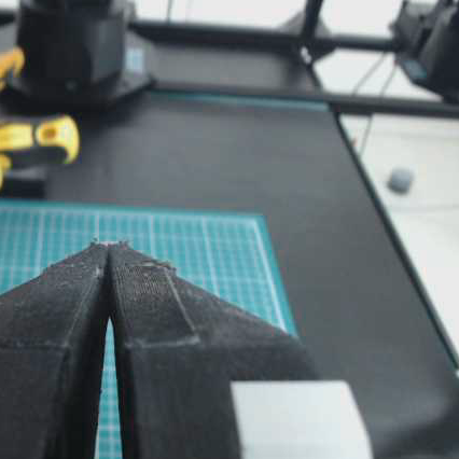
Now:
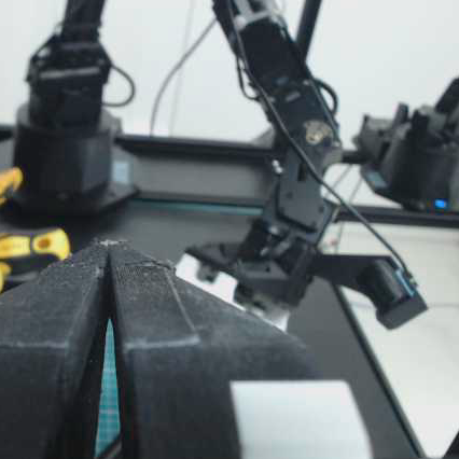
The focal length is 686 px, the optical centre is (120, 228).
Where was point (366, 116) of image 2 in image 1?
[406, 0]
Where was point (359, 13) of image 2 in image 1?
out of view
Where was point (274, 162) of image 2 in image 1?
[302, 50]
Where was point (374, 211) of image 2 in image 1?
[410, 105]
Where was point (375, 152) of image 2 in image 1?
[414, 39]
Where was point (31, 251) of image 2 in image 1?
[34, 142]
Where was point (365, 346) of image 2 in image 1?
[400, 250]
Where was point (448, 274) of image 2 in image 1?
out of view
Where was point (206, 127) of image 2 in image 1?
[226, 16]
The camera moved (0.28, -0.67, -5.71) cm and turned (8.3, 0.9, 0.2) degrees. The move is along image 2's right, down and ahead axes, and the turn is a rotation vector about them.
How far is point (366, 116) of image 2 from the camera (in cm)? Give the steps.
Same point in image 1: (406, 0)
Lens distortion: small
With the camera's turn undone = (406, 0) rotated by (-8.3, -0.9, -0.2) degrees = (383, 106)
Parallax in x = 383 - 366 = 17 px
Pixels from centre = 383 - 120 = 263 px
Depth = (focal length · move right - pixels from centre · move ahead) / parallax = (686 · 0.28 - 263 · (-5.71)) / 17 = (192.08 - (-1501.73)) / 17 = 1693.81 / 17 = 99.6 cm
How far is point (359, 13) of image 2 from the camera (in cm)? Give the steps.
Same point in image 1: out of view, so can't triangulate
Depth by eye ≈ 157.3 cm
